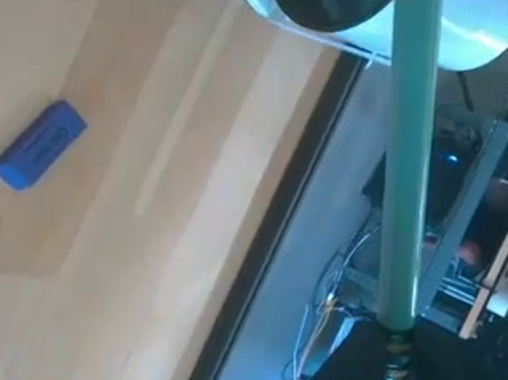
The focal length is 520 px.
Prompt: Estimate the blue clip @ 35,144's real width, not how big it looks in the image. Give it in millimetres.
Response: 21 mm.

Prompt: Depth of the blue clip @ 35,144 from the viewer in millimetres?
Response: 256 mm.

Prompt: Please, the length of the blue clip @ 35,144 in millimetres?
Response: 51 mm.

